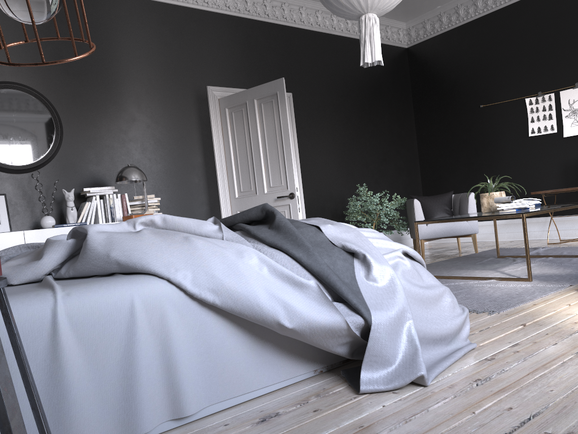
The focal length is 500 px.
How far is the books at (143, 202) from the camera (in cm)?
558.0
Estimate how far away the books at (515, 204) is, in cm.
449.3
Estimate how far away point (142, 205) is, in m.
5.56
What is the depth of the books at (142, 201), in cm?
559.4
